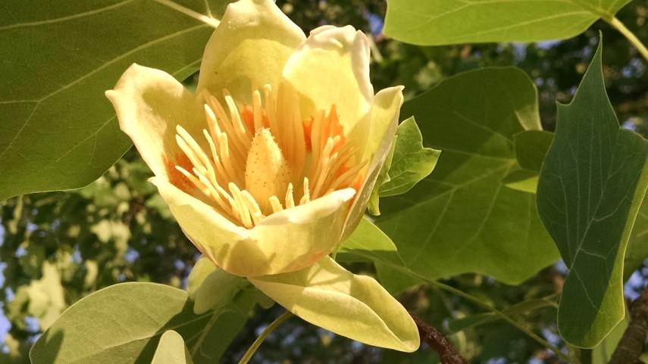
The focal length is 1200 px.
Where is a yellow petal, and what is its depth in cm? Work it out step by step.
Pixel: (264, 238)
Edges: (180, 226), (339, 237)
Apparent span = √((339 − 180)² + (237 − 226)²) = 159 px
Physical span ≈ 3.1 cm
Depth = focal length × physical span / apparent span = 1200 × 3.1 / 159 = 23.4 cm
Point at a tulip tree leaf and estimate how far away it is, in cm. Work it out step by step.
Pixel: (471, 184)
Edges: (462, 272), (482, 69)
Apparent span = √((482 − 462)² + (272 − 69)²) = 204 px
Physical span ≈ 6.4 cm
Depth = focal length × physical span / apparent span = 1200 × 6.4 / 204 = 37.6 cm
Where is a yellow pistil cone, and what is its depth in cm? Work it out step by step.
Pixel: (266, 170)
Edges: (264, 128), (268, 214)
Apparent span = √((268 − 264)² + (214 − 128)²) = 86 px
Physical span ≈ 1.9 cm
Depth = focal length × physical span / apparent span = 1200 × 1.9 / 86 = 26.5 cm
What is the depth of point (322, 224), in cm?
23.5
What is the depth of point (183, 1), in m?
0.29
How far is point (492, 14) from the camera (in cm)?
33.4
